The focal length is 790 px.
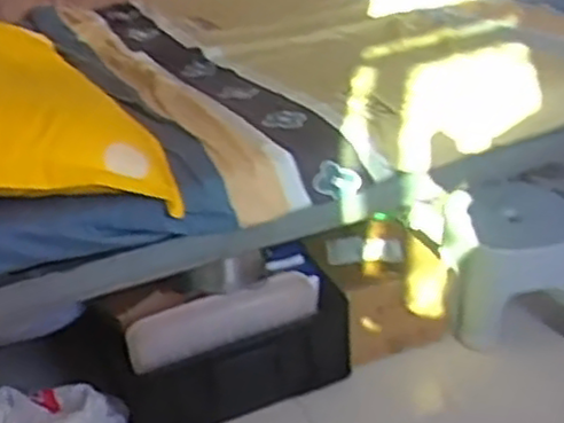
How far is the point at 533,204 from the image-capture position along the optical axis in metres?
1.454

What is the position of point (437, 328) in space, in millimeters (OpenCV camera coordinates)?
(275, 207, 1425)

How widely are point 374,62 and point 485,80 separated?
0.660 feet

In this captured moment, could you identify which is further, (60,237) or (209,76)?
(209,76)

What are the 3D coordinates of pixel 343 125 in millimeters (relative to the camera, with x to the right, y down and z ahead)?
(85, -119, 1103)

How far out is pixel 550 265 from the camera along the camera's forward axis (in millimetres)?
1370

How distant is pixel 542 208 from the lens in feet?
4.778

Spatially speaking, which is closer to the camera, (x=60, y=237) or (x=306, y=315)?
(x=60, y=237)

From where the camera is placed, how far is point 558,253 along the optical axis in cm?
137.1

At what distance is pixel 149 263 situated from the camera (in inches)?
39.16

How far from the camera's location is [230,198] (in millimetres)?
1011

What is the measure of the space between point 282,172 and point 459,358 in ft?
2.029

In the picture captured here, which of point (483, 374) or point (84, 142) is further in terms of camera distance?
point (483, 374)

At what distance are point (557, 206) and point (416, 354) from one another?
36.5 centimetres

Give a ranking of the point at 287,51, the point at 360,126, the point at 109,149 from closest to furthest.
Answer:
the point at 109,149 → the point at 360,126 → the point at 287,51

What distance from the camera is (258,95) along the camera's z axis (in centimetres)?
121.3

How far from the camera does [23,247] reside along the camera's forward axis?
3.038 ft

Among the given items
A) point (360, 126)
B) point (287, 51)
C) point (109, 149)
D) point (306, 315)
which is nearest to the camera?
point (109, 149)

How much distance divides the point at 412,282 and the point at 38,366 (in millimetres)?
743

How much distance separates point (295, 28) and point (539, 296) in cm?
68.7

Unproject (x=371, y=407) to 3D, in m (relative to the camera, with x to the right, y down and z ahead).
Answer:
(0.157, 0.343, 1.401)

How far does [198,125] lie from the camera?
3.543 ft

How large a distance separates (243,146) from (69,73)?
0.370 metres
